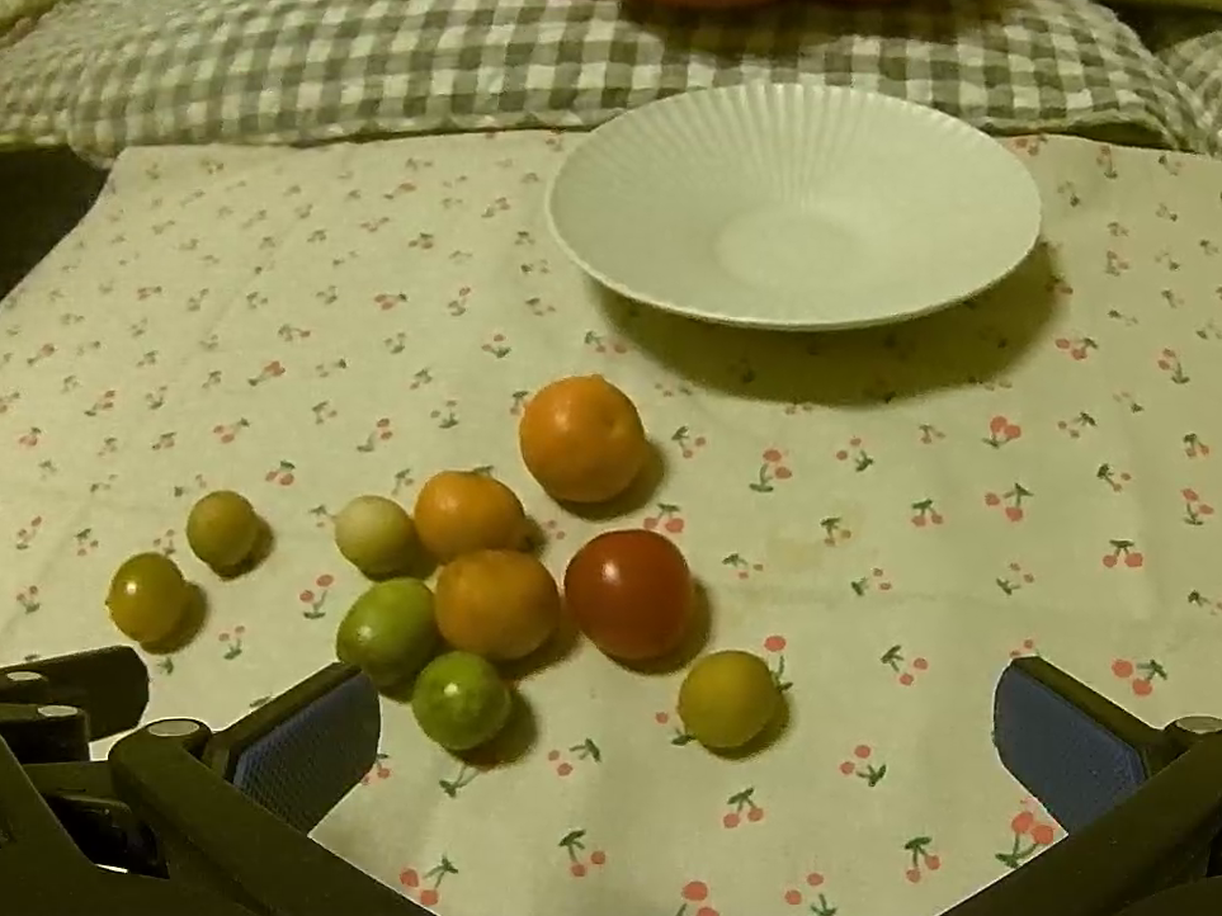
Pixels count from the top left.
the yellow plum located at [729, 697] measured width - 2.8 cm
